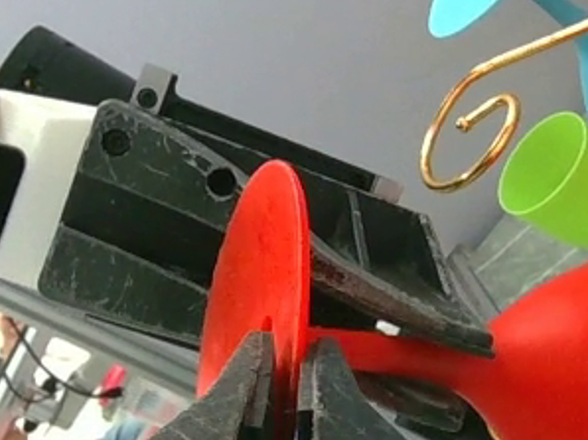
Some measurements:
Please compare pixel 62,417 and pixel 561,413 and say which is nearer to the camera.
pixel 561,413

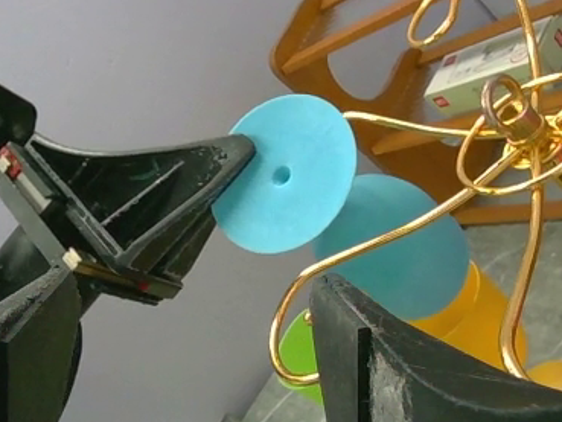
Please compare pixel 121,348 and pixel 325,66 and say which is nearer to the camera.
pixel 325,66

